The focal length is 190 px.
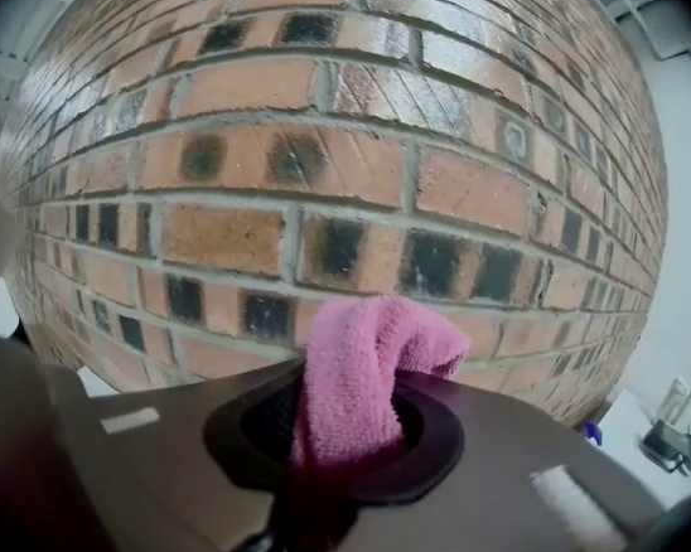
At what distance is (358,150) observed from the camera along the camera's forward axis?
0.369ft

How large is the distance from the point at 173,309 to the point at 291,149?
172 mm

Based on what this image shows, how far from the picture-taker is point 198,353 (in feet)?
0.50

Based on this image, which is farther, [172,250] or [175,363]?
[175,363]

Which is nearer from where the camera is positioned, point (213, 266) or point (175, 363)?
point (213, 266)

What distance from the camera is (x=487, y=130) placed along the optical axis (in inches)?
4.25

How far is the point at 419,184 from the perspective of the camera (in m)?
0.12

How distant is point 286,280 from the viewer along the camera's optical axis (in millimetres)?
135

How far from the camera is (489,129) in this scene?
0.353 ft

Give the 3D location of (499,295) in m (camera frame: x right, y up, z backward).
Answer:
(0.141, -0.019, -0.148)

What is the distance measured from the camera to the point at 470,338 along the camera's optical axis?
0.16m

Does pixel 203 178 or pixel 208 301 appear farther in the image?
pixel 208 301

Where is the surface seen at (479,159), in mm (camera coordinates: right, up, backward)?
(104, 88, -115)

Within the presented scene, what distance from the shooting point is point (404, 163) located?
0.12 m

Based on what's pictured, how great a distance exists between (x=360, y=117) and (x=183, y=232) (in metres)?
0.16

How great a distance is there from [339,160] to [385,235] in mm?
59

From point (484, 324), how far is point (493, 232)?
0.277 ft

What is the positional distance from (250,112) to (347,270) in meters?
0.14

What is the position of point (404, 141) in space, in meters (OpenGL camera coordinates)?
(0.041, 0.092, -0.111)

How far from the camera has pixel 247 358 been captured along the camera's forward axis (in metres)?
0.15
